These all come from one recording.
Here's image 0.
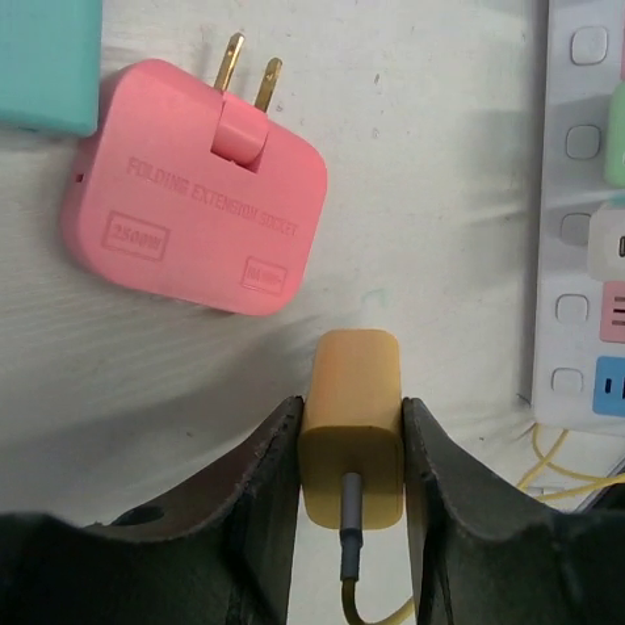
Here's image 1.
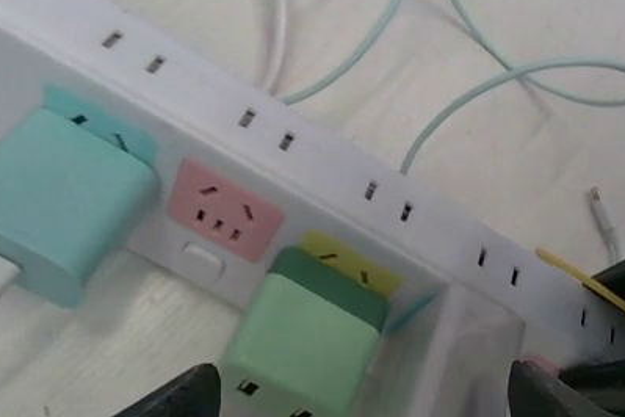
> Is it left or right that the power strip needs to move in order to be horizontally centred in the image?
right
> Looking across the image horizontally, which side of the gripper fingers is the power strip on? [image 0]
right
